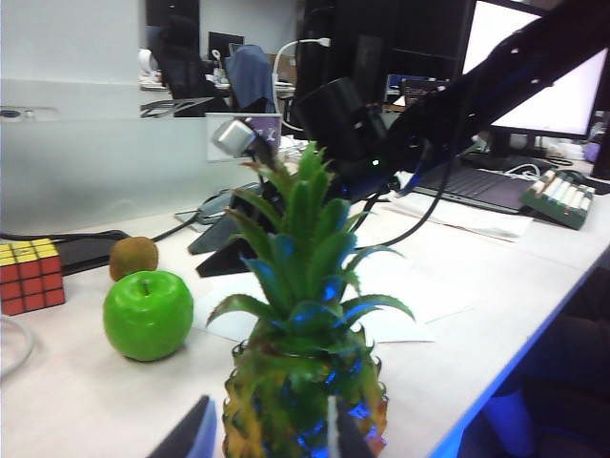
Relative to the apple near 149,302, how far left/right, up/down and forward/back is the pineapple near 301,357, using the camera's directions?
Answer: Right 134 mm, down 4 mm, back 146 mm
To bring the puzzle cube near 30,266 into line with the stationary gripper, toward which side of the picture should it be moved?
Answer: Right
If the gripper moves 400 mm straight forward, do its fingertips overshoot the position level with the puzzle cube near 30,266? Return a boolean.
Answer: True
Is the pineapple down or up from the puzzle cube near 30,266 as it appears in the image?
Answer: Down
